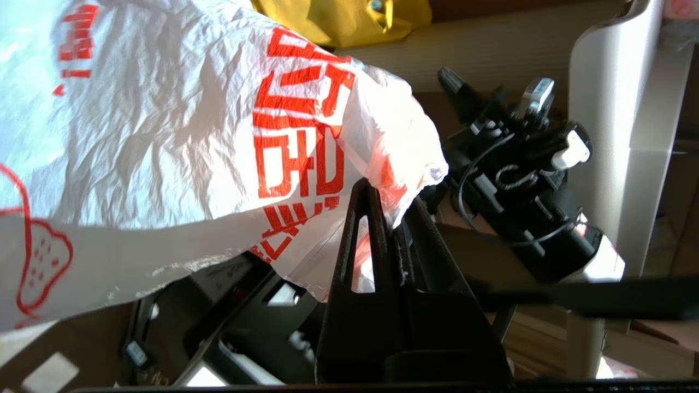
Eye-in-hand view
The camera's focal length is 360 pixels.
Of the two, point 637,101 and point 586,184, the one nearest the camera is point 637,101.
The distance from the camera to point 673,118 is 532 mm.
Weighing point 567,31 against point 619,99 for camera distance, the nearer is point 619,99.
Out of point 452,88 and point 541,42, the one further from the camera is point 541,42.
